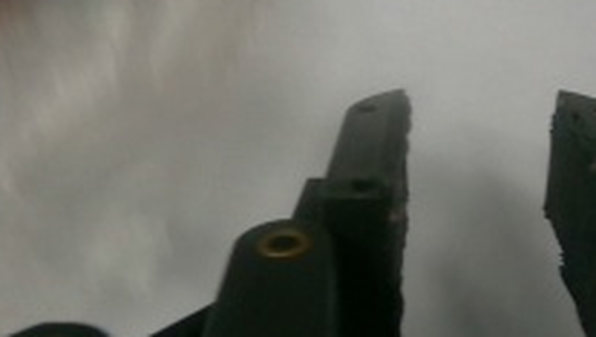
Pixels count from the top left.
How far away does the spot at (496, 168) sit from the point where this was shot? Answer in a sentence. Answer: The depth is 14.4 centimetres.
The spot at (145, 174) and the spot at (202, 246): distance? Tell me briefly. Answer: ~2.4 centimetres
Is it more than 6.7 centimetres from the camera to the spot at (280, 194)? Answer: yes
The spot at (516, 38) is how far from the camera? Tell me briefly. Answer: Roughly 16.2 centimetres from the viewpoint.
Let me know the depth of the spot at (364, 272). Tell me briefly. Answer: Around 7.9 centimetres.
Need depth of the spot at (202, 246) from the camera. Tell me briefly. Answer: Approximately 14.8 centimetres.
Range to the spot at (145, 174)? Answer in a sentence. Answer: I'd estimate 15.9 centimetres.
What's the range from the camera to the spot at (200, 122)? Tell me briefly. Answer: 16.4 centimetres or so.
